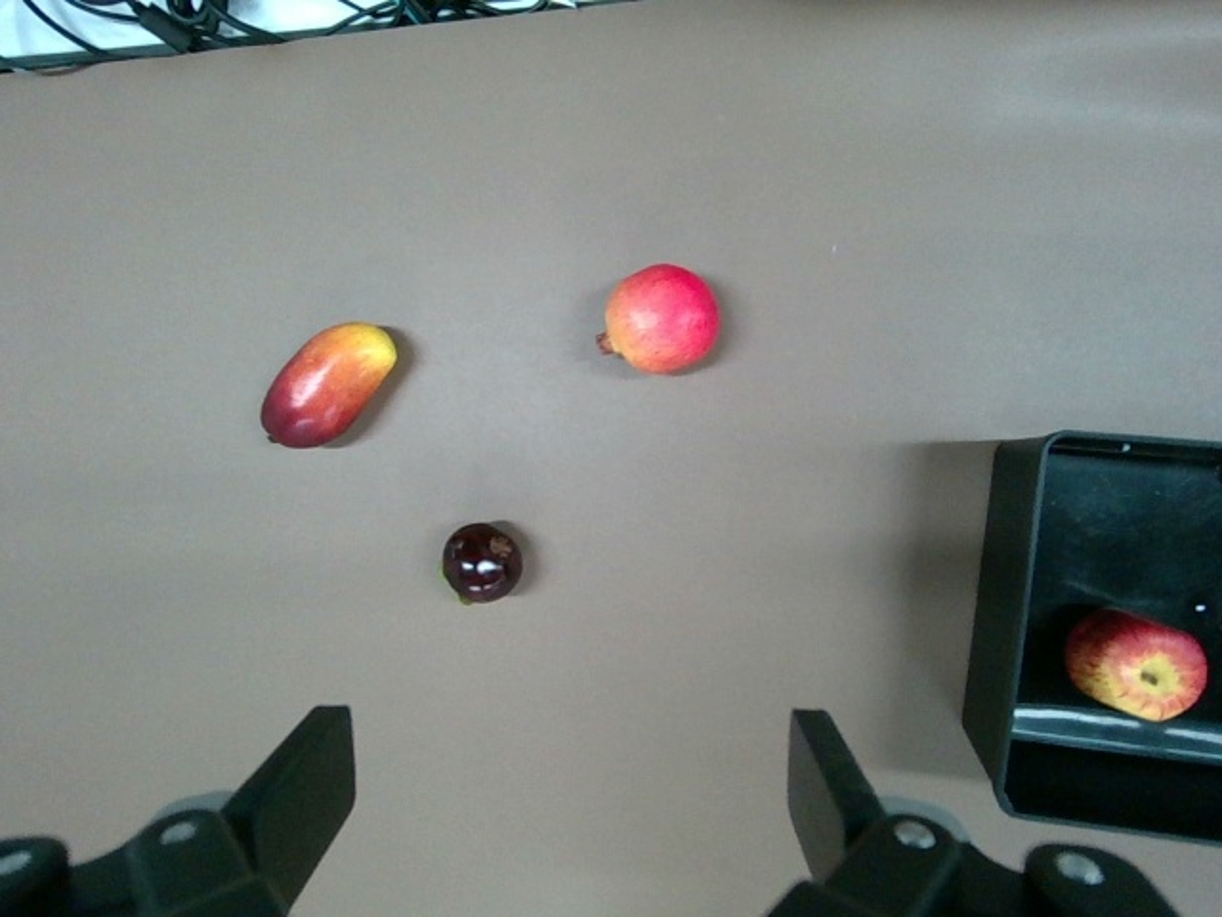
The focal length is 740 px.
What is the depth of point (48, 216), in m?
0.631
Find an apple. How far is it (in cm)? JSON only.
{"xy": [1142, 667], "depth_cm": 47.0}
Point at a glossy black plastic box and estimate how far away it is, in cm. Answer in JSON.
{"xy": [1100, 516], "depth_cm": 52.9}
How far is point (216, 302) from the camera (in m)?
0.615
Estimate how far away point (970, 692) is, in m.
0.540
